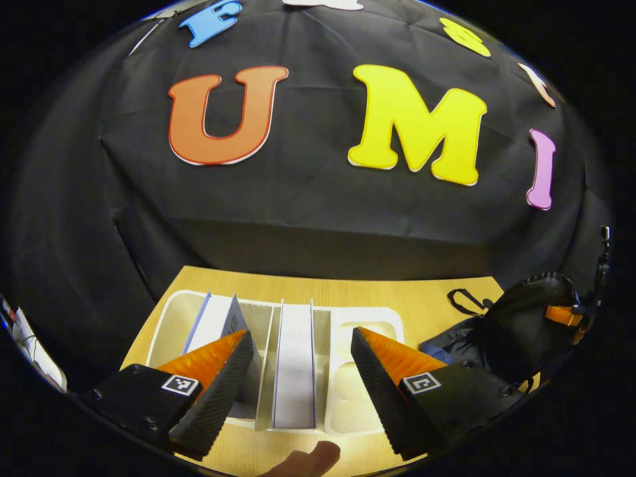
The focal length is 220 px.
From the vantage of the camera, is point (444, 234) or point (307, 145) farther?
point (444, 234)

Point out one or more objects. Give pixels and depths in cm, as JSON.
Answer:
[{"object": "bookshelf", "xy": [169, 318], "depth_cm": 25.1}]

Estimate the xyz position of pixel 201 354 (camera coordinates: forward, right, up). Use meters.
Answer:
(0.093, -0.068, -0.078)

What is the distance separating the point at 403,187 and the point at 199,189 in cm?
50.8

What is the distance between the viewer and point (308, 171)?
1.505 ft

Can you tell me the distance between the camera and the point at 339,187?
0.48 metres

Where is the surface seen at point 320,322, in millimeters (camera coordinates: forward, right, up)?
(302, 6, -146)

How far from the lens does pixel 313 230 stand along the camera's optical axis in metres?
0.53

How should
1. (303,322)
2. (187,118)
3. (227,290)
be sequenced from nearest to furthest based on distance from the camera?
(303,322), (187,118), (227,290)

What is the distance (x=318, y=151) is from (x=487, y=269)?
31.04 inches

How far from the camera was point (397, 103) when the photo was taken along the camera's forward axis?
0.37 meters

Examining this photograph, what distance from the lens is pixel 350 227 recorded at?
1.746ft

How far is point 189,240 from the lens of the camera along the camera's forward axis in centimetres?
52.8

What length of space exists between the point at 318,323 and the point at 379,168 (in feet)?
1.30

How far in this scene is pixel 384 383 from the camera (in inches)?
2.96

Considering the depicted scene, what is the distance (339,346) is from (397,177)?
0.43m

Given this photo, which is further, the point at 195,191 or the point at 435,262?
the point at 435,262

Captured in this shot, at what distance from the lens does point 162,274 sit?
1.978 feet
